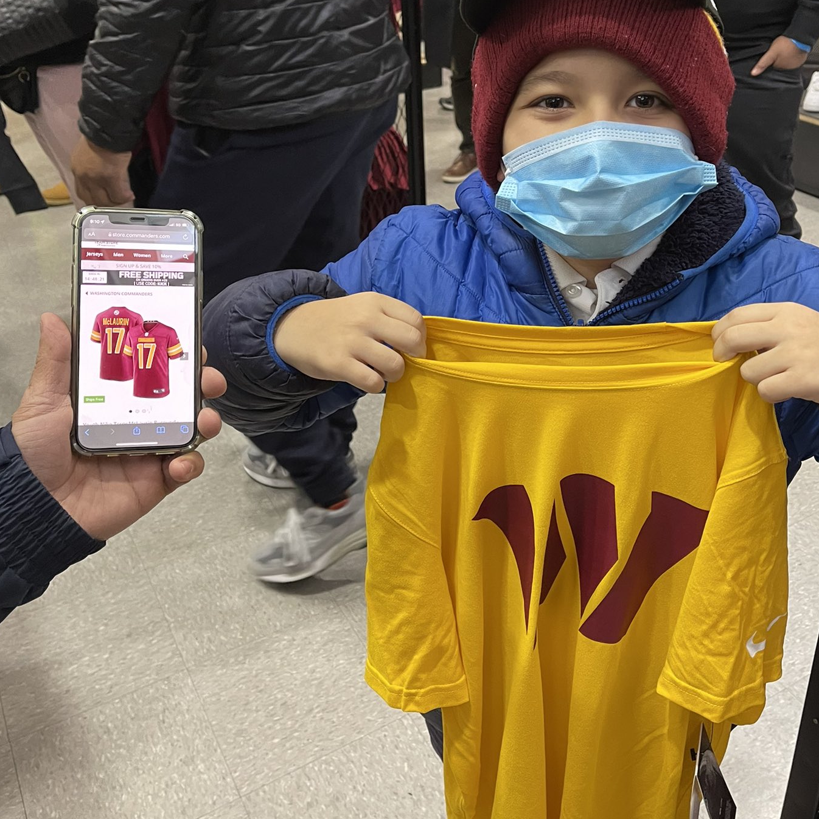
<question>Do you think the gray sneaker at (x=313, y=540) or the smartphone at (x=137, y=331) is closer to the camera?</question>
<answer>The smartphone</answer>
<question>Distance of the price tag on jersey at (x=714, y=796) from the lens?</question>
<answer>About 0.759 meters</answer>
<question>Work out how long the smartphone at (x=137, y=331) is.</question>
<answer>About 0.154 meters</answer>
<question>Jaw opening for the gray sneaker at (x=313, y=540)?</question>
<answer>About 0.090 meters</answer>
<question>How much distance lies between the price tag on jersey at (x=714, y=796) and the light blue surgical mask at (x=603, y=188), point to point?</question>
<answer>About 0.410 meters</answer>
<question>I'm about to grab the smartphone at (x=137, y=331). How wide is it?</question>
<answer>About 0.080 meters</answer>
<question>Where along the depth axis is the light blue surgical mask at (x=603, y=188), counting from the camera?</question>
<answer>About 0.733 meters</answer>
